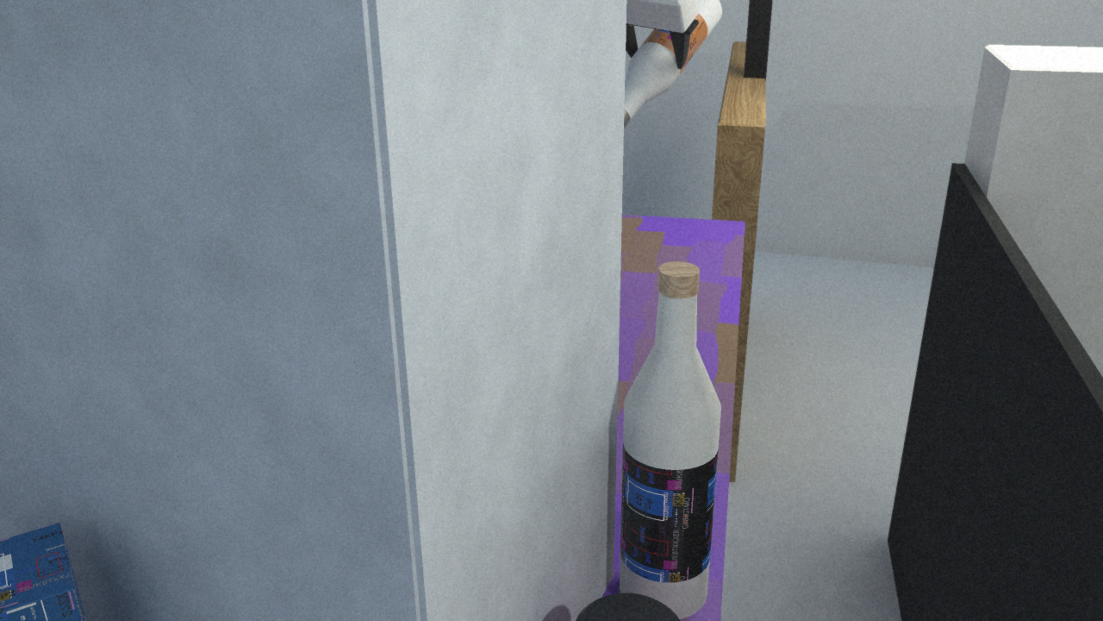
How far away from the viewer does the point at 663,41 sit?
1.18 m

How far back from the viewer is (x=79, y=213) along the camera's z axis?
0.50 m

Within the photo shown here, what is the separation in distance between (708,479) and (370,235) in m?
0.42

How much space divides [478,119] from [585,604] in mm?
460

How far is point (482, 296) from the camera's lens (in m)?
0.52

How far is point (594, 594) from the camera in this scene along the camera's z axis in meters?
0.81

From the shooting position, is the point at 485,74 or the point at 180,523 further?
the point at 180,523

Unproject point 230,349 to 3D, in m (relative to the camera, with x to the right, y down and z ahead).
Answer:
(-0.165, 0.020, 0.495)

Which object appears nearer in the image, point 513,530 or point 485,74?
point 485,74

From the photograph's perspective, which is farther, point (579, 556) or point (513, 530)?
point (579, 556)

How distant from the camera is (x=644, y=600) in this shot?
668 millimetres

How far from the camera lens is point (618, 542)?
2.940ft

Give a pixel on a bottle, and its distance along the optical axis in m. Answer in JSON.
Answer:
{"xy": [670, 457], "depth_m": 0.736}

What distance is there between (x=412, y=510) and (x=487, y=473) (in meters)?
0.08

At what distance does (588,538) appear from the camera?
76.7 centimetres

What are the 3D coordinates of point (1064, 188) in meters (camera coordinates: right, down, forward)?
(0.753, -0.179, 1.415)

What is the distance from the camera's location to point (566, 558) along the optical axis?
0.72m

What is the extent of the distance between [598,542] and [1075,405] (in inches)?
19.88
